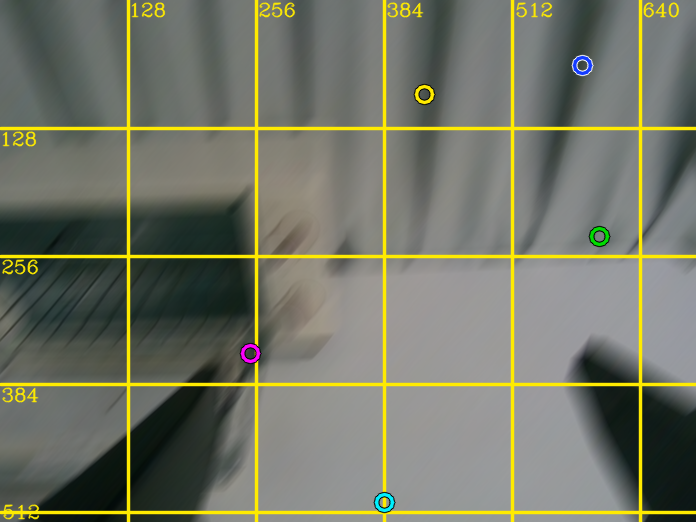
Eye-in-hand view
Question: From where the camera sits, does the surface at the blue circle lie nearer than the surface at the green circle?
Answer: yes

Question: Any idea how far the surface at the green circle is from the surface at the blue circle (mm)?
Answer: Just about 253 mm.

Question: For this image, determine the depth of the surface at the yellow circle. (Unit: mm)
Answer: Close to 530 mm.

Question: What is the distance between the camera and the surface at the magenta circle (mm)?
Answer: Depth: 437 mm.

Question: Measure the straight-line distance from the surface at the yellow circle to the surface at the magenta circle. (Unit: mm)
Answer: I'd say 368 mm.

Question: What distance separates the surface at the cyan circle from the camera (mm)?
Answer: That's 340 mm.

